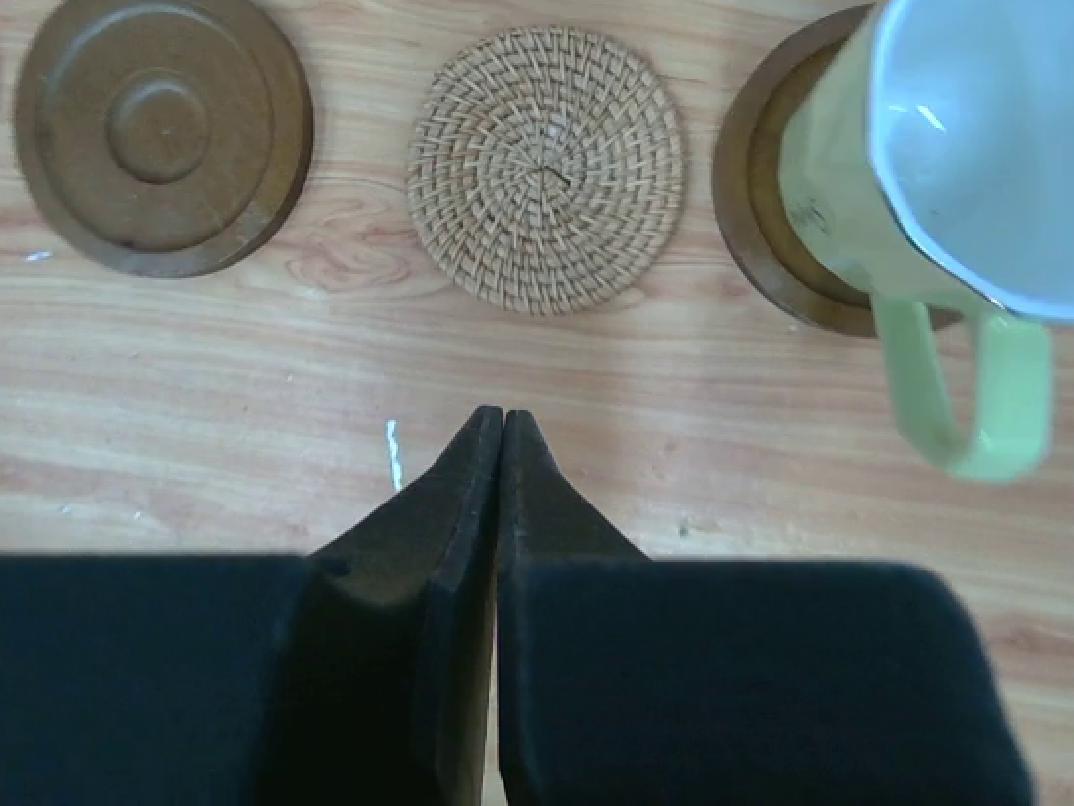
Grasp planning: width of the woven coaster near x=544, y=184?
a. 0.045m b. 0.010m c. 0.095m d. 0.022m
c. 0.095m
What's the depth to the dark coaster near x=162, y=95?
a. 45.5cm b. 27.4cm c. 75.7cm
b. 27.4cm
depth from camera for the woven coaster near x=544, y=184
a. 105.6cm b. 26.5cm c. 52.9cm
b. 26.5cm
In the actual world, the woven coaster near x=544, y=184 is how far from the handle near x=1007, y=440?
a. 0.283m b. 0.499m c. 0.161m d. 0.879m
c. 0.161m
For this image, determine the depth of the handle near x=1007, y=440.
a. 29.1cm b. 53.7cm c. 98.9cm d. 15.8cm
d. 15.8cm
